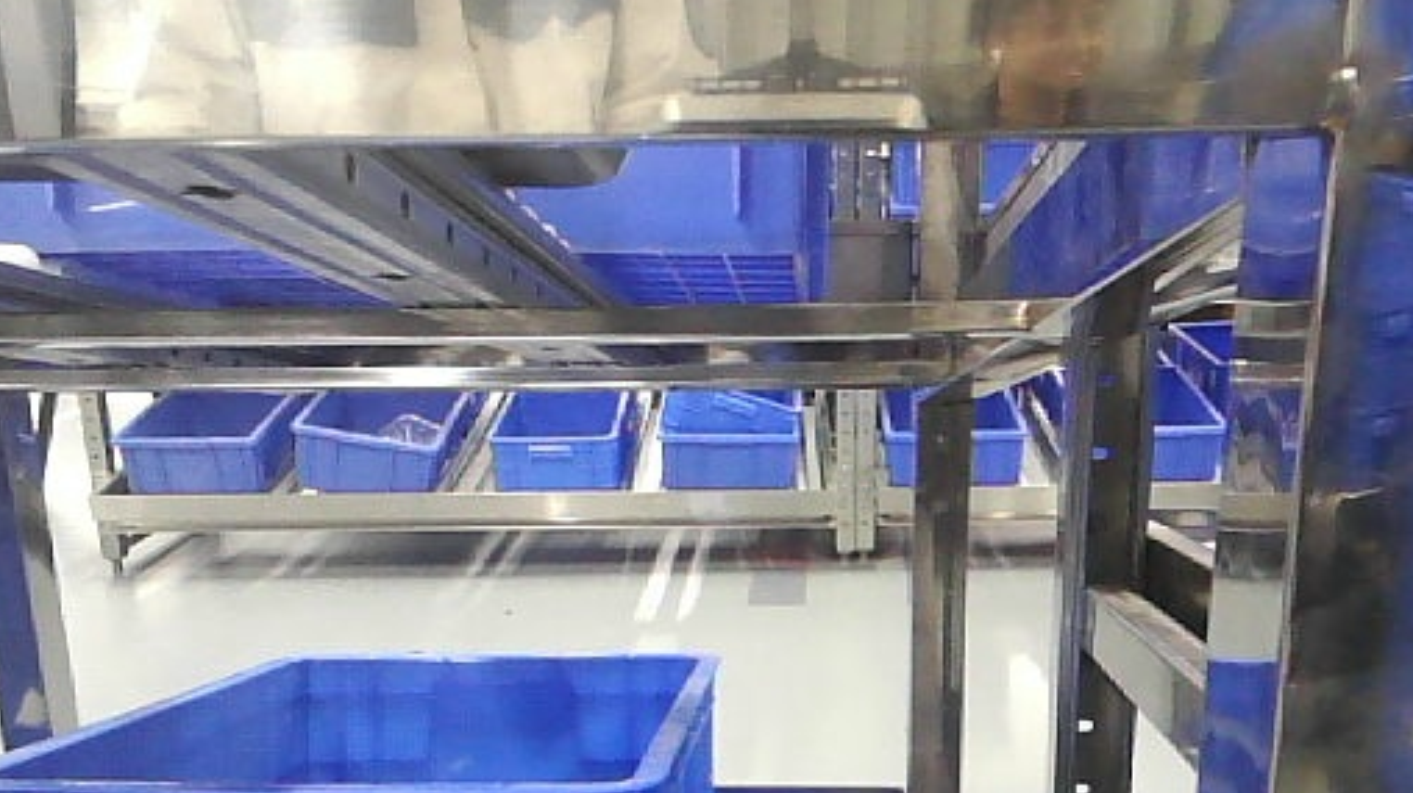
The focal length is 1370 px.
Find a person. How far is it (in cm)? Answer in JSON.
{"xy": [1038, 29], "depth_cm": 19.9}
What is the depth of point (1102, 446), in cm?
89.3
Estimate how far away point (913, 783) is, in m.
1.073
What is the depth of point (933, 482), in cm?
98.5
